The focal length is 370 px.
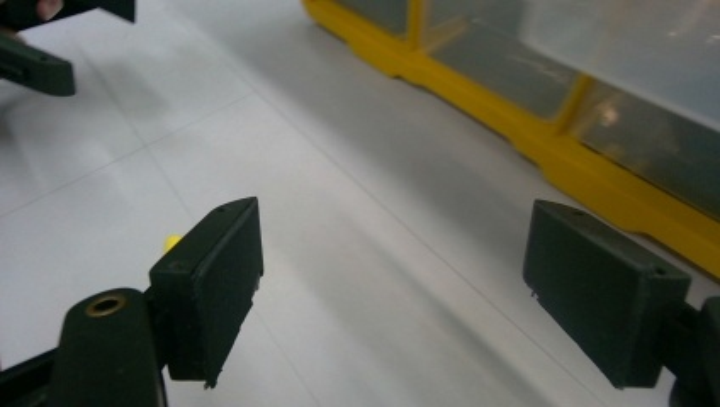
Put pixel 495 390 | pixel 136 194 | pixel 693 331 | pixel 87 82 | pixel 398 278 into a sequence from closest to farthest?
pixel 693 331
pixel 495 390
pixel 398 278
pixel 136 194
pixel 87 82

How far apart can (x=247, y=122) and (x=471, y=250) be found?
18.3 cm

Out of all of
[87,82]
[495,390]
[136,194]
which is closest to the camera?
[495,390]

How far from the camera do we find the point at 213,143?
26.3cm

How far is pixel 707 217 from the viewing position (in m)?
0.174

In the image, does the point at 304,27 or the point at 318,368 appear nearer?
the point at 318,368

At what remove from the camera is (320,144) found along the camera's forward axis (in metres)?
0.257

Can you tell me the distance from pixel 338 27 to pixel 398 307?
0.242m

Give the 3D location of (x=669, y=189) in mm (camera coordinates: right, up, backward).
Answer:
(156, 7, -184)

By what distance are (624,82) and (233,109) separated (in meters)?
0.256

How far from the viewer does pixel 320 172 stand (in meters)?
0.242

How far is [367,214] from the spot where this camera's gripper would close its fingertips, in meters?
0.109

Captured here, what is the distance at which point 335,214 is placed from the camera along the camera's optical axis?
22.3 centimetres

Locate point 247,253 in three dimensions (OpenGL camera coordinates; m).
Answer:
(-0.027, -0.012, -0.089)

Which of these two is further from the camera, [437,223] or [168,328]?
[437,223]

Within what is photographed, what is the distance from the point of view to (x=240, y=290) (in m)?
0.084

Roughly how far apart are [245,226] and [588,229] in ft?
0.256

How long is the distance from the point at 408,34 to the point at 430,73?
3.2 cm

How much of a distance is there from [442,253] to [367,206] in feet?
0.173

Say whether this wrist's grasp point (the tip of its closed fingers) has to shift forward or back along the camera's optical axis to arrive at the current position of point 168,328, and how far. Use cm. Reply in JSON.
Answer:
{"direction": "back", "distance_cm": 4.7}

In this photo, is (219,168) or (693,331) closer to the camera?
(693,331)

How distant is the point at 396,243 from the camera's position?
20.9 centimetres

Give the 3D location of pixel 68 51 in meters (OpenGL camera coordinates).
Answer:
(-0.271, 0.141, -0.341)

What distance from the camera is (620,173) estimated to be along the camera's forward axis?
193mm

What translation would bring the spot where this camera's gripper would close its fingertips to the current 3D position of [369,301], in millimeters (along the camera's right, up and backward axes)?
(-4, -44, -78)

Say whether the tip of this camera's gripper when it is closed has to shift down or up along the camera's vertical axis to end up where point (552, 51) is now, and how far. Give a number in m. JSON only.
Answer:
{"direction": "up", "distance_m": 0.048}

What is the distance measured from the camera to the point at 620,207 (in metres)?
0.194
